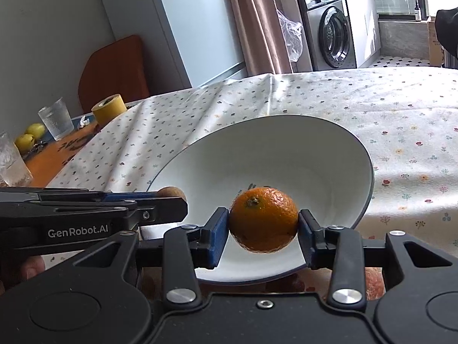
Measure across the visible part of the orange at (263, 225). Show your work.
True span ≈ 3.3 cm
Opposite edges: (262, 253), (265, 186)
Span in the image = √((265 - 262)² + (253 - 186)²) = 67 px
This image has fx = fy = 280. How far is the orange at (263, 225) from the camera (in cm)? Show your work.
Depth = focal length · true span / span in the image = 280 · 3.3 / 67 = 13.8 cm
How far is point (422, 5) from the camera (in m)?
2.143
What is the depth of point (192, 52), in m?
1.077
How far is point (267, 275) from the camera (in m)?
0.159
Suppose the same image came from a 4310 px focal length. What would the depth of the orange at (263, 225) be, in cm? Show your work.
Depth = focal length · true span / span in the image = 4310 · 3.3 / 67 = 212.3 cm
